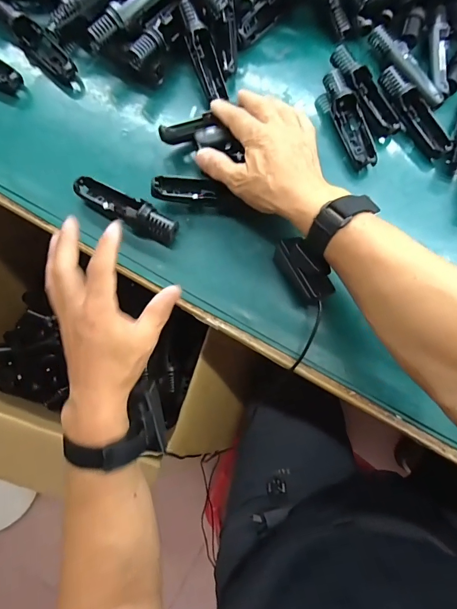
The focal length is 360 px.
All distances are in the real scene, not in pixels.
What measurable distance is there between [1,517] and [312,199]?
1.24 metres

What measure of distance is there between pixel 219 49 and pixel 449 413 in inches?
18.60

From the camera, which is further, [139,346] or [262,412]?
[262,412]

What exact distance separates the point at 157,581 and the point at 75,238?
335mm

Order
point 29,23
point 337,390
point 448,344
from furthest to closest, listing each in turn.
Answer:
point 29,23, point 337,390, point 448,344

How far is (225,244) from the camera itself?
1.330 feet

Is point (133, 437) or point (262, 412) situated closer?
point (133, 437)

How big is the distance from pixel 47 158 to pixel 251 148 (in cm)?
24.7

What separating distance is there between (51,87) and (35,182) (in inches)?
5.11

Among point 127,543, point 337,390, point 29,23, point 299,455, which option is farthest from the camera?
point 299,455

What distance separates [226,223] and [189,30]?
0.730 ft

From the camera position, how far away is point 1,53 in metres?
0.44

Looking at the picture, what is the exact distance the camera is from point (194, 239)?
404 mm

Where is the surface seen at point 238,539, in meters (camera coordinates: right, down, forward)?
(0.013, 0.324, 0.495)

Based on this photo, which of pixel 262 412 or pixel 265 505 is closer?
pixel 265 505

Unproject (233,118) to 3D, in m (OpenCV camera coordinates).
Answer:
(0.005, -0.187, 0.358)

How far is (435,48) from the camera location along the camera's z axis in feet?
1.43

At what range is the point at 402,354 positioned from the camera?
0.30 m

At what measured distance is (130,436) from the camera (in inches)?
12.97

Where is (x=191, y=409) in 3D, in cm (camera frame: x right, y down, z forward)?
(-5.4, 15.2, 52.0)

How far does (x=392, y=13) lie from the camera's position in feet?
1.48

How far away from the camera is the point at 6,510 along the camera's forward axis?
1037mm

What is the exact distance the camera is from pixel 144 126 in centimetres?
42.6
